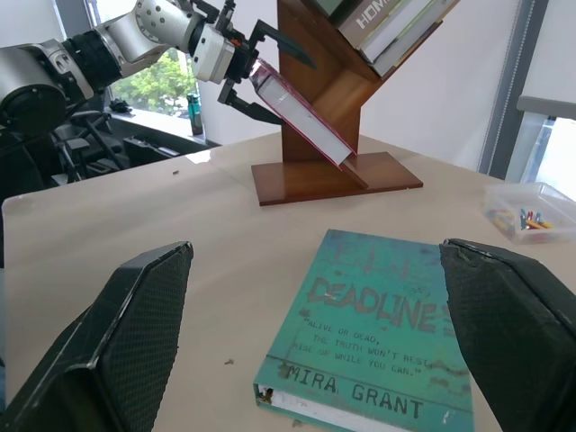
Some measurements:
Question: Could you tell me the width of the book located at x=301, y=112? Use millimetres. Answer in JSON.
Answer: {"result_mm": 33}

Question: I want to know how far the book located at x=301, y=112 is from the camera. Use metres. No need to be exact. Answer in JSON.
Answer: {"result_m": 0.42}

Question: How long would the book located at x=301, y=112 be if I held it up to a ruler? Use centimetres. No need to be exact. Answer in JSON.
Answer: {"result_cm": 16}

